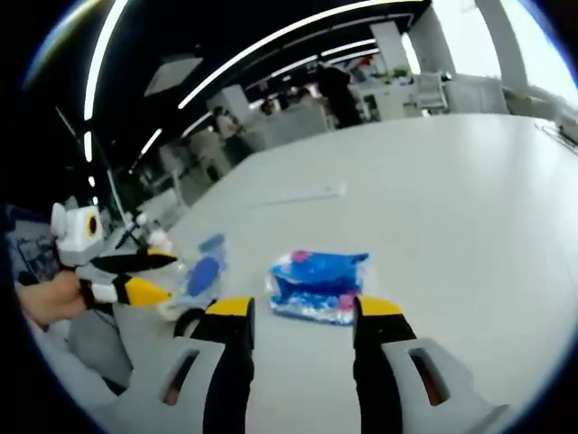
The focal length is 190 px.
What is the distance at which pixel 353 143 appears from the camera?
673 mm

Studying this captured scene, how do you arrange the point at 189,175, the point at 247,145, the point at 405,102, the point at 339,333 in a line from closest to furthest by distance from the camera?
the point at 339,333 → the point at 405,102 → the point at 247,145 → the point at 189,175

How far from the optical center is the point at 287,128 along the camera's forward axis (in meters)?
1.109

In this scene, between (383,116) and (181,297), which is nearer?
(181,297)

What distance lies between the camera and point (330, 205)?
0.407 meters

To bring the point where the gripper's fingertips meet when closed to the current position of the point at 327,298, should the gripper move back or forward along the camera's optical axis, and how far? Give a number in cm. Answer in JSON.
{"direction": "forward", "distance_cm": 9.8}

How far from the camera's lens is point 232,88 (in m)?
3.424

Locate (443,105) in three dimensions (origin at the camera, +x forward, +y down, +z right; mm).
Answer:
(1953, -1614, 2195)

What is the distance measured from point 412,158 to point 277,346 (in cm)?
50.6

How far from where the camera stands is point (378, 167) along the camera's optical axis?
0.456 meters

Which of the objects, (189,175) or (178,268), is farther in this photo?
(189,175)

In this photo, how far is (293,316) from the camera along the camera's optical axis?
22.7 centimetres

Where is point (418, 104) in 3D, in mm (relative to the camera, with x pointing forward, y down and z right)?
(2163, -1626, 1807)

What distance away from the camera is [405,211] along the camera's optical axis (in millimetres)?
303

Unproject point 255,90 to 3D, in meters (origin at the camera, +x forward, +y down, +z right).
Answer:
(3.164, -2.371, -0.877)

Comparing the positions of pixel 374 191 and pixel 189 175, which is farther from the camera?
pixel 189 175

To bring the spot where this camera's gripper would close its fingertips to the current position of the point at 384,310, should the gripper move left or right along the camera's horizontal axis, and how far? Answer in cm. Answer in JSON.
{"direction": "right", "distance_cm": 3.2}

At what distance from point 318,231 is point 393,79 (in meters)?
3.511

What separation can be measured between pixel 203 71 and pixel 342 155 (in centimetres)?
418.7

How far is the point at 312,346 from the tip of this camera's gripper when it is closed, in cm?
11.8

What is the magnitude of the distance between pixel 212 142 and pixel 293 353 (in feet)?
15.423

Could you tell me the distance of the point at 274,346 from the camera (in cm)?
19.8

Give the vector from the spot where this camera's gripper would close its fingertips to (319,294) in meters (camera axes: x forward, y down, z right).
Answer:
(0.107, 0.054, 0.014)

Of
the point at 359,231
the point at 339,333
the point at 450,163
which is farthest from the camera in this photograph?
the point at 450,163

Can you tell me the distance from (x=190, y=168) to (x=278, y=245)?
494.8cm

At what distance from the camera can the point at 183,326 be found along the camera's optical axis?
253mm

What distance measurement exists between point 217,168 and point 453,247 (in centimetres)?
480.6
